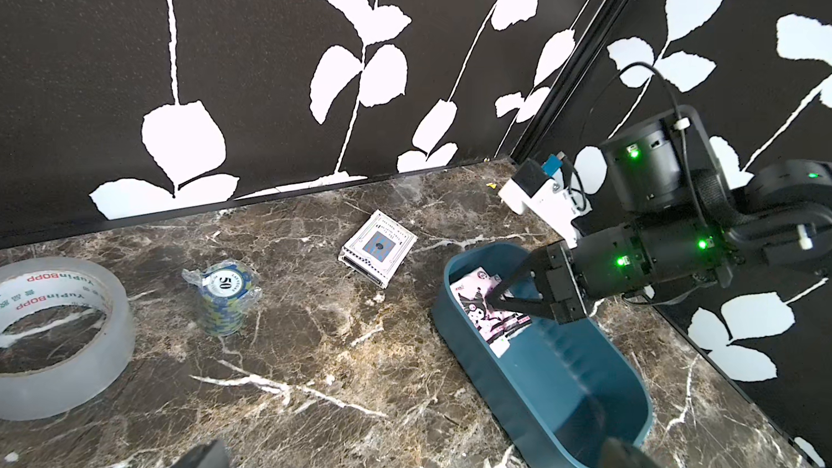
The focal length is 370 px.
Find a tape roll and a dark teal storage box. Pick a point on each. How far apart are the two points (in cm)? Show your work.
Tape roll: pixel (29, 286), depth ~ 27.8 cm
Dark teal storage box: pixel (565, 395), depth ~ 44.7 cm
Gap across the image ~ 48.5 cm
Depth gap = 44.7 - 27.8 = 16.9 cm
Straight-line distance = sqrt(gap across the image**2 + depth gap**2) = sqrt(48.5**2 + 16.9**2) = 51.4 cm
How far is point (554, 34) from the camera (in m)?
0.637
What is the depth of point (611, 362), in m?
0.439
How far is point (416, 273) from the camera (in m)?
0.482
